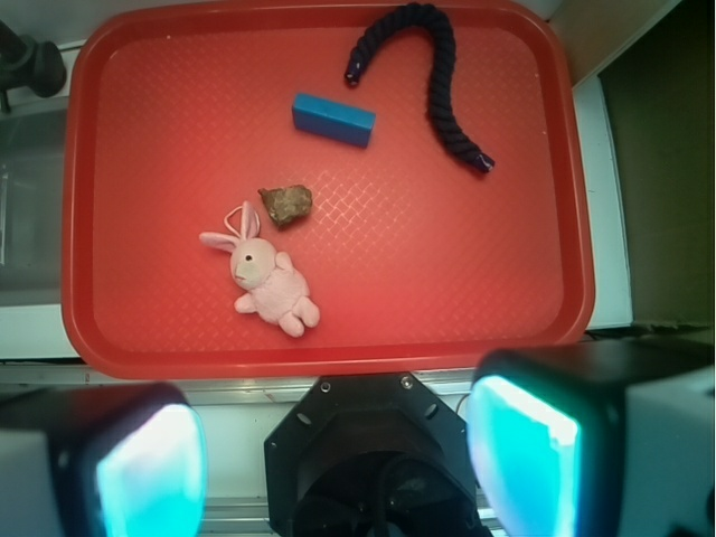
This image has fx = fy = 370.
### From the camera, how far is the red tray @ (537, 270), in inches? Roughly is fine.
From the viewpoint of this photo, the red tray @ (537, 270) is 11 inches away.

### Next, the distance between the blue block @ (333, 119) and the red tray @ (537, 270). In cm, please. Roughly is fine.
In the real scene, the blue block @ (333, 119) and the red tray @ (537, 270) are separated by 19 centimetres, point to point.

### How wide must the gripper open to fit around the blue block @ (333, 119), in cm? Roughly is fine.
The blue block @ (333, 119) is approximately 3 centimetres in width.

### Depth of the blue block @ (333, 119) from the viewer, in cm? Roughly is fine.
The depth of the blue block @ (333, 119) is 26 centimetres.

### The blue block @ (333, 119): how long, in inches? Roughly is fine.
The longest measurement of the blue block @ (333, 119) is around 2 inches.

